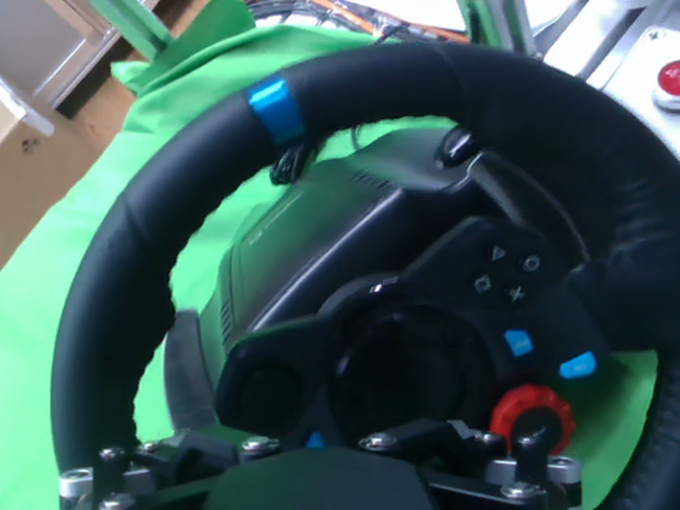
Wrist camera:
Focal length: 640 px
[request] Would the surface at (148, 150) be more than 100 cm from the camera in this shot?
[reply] No
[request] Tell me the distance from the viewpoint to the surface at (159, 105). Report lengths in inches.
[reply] 23.5 in from the camera.
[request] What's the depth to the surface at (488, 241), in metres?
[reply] Roughly 0.253 m from the viewpoint.
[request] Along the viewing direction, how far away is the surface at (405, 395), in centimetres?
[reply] Maybe 26.6 cm.
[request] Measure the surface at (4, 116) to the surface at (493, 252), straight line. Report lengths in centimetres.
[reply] That's roughly 157.3 cm.
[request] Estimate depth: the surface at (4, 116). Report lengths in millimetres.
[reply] The depth is 1527 mm.
